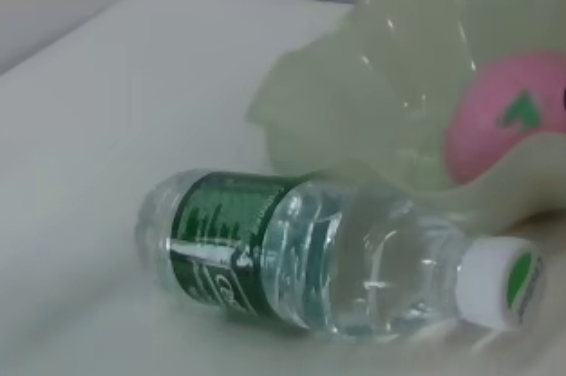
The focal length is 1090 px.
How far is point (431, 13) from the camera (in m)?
0.559
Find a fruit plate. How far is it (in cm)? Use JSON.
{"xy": [358, 103], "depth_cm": 54.4}
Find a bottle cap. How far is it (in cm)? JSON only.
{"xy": [503, 268], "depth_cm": 37.2}
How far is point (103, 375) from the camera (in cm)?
49.4
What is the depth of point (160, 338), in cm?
50.1
